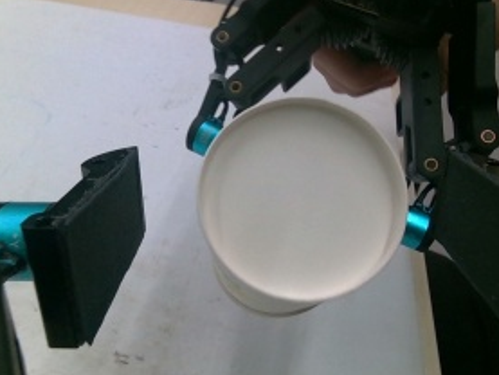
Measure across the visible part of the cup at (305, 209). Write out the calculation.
Real span: about 5.6 cm
Edge pixels: (270, 104), (335, 299)
Apparent span = sqrt((335 - 270)^2 + (299 - 104)^2) = 206 px
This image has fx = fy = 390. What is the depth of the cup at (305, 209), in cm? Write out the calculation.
Distance from the camera = focal length * real span / apparent span = 390 * 5.6 / 206 = 10.6 cm
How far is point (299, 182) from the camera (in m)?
0.10
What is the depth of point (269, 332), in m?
0.22
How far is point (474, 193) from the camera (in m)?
0.09
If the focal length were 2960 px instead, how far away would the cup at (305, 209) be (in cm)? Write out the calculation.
Distance from the camera = focal length * real span / apparent span = 2960 * 5.6 / 206 = 80.5 cm
